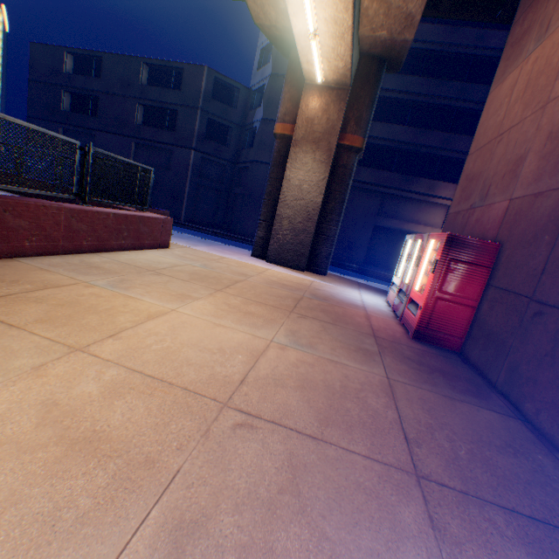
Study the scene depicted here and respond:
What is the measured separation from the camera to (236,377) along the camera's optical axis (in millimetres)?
2715

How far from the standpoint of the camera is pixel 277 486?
1694 mm

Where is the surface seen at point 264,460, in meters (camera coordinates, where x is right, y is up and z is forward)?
(-0.10, -1.20, 1.86)

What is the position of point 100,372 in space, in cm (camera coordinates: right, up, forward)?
(-150, -78, 234)

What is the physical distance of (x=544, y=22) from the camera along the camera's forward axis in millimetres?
5281

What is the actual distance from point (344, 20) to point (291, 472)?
8462mm

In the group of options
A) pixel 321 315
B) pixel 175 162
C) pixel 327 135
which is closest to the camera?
pixel 321 315

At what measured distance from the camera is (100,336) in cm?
287

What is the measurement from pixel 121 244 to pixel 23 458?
6.04 metres

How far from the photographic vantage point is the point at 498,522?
1804mm

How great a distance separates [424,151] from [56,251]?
2093 centimetres

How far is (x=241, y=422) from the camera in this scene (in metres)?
2.15

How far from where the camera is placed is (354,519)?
1.61 metres

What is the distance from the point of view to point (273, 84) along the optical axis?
2017 centimetres

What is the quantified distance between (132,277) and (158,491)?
13.8ft

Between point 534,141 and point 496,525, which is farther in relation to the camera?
point 534,141

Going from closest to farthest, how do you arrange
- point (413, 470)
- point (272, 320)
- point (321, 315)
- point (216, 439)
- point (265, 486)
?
point (265, 486) → point (216, 439) → point (413, 470) → point (272, 320) → point (321, 315)

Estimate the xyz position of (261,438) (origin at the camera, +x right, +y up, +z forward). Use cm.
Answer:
(-13, -116, 204)

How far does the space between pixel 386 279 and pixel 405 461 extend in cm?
1650

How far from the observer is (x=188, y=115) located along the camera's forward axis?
21.9 metres

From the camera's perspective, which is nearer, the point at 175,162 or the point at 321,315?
the point at 321,315

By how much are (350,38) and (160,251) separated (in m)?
7.26

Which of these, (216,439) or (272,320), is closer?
(216,439)
